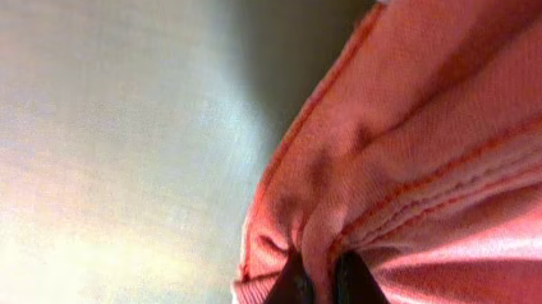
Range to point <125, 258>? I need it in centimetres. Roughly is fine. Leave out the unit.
13

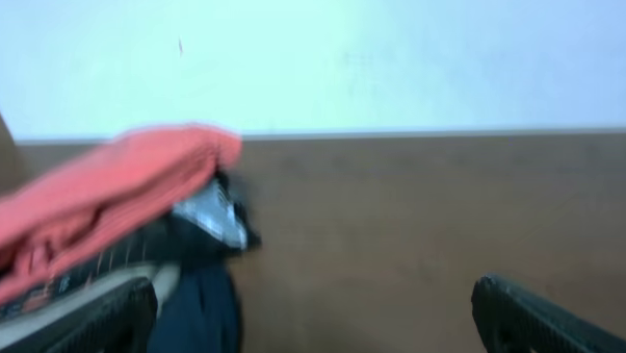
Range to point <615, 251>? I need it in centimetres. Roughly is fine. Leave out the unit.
38

